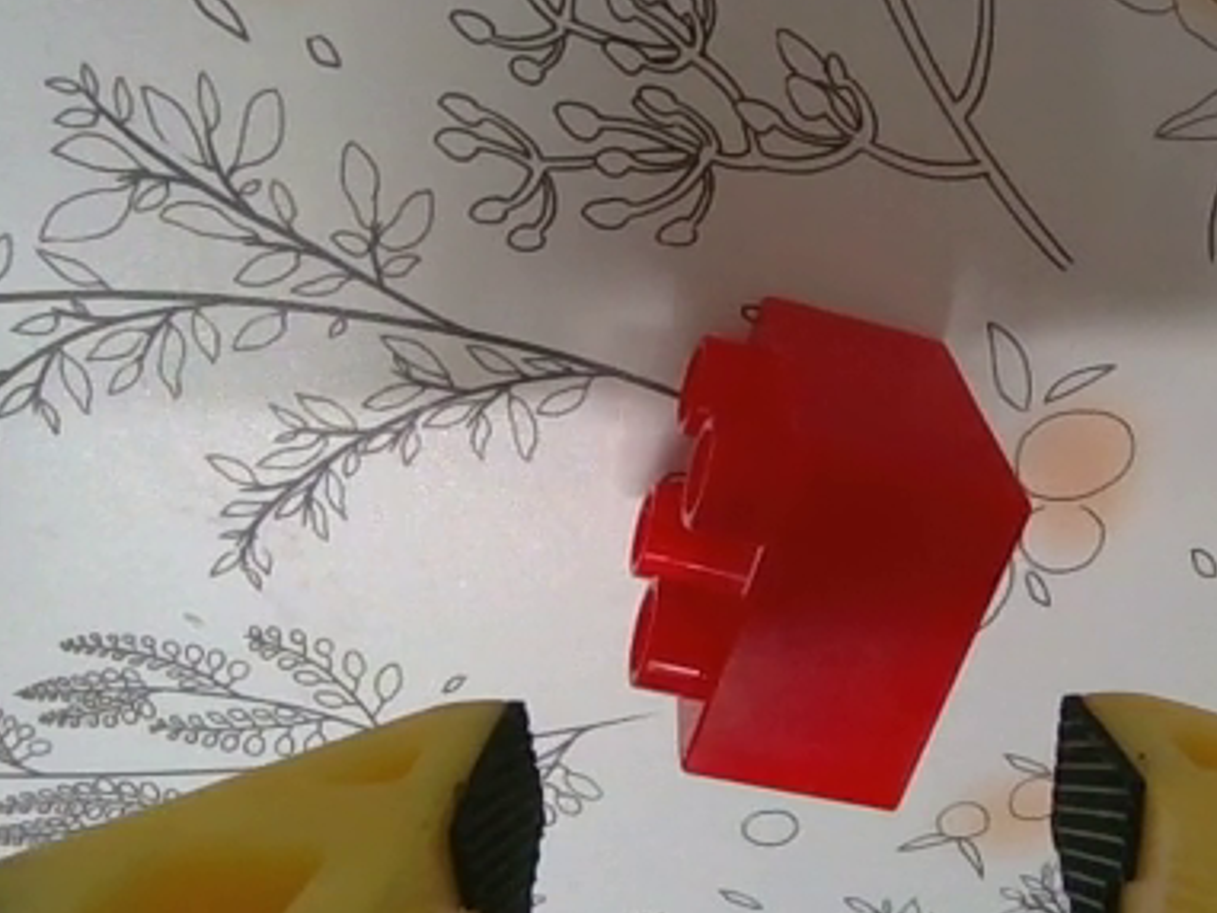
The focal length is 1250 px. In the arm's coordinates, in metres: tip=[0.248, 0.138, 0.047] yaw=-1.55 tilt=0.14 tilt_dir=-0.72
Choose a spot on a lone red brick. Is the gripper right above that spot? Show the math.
Lone red brick: at (825, 553)
Spot straight below the gripper: (793, 703)
Error right in the picture ≈ 0.002 m
Error up in the picture ≈ 0.014 m
Picture right, in the arm's axes = (cos(yaw), sin(yaw)) = (cos(-1.55), sin(-1.55)) = (0.021, -1.000)
Picture up, in the arm's axes = (-sin(yaw), cos(yaw)) = (1.000, 0.021)
Move = error right × picture right + error up × picture up = 0.002 × (0.021, -1.000) + 0.014 × (1.000, 0.021) = (0.014, -0.002) m
New position = tip + move = (0.248, 0.138) + (0.014, -0.002) = (0.262, 0.136) m
Distance to move = √(0.014² + (-0.002)²) = 0.014 m
Lined up (within 0.02 m)? 0.014 < 0.02, so yes
